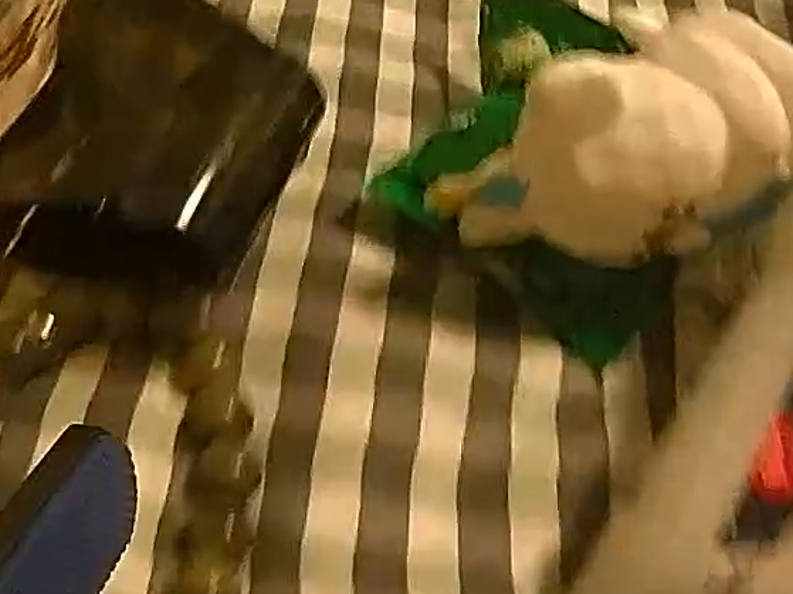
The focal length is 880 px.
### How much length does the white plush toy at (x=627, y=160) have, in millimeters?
Measured along its longest side, the white plush toy at (x=627, y=160) is about 68 mm.

